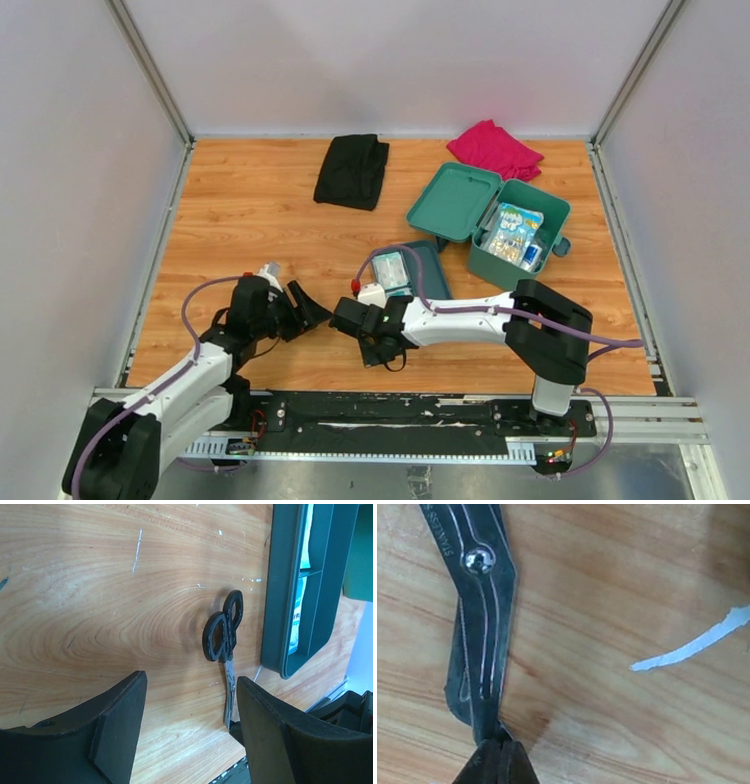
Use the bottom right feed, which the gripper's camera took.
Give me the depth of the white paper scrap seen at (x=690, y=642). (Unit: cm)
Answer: 13.0 cm
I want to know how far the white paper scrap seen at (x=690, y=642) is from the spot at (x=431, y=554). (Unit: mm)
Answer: 63 mm
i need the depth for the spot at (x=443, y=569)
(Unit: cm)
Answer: 12.5 cm
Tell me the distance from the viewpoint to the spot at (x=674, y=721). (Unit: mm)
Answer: 141 mm
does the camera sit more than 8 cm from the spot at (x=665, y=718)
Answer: Yes
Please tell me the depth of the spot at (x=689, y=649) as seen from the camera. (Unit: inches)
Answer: 5.2 in
